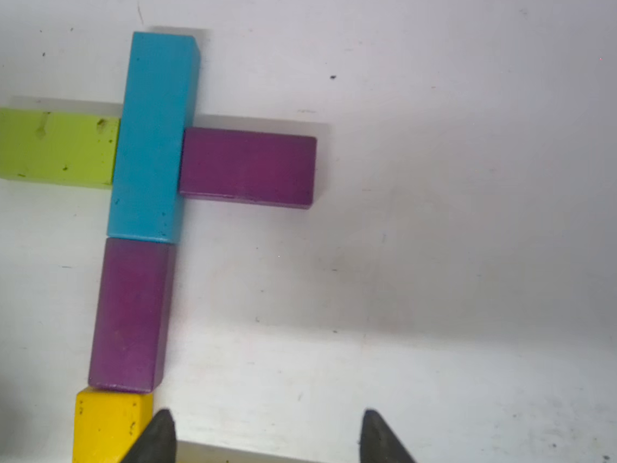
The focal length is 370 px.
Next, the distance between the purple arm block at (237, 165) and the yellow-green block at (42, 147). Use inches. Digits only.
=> 3.5
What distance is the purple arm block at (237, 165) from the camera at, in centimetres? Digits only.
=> 16.0
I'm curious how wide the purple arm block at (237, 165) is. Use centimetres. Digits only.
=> 2.9
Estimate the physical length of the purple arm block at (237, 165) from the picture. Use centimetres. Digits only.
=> 5.8
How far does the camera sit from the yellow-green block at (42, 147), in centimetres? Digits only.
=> 16.4
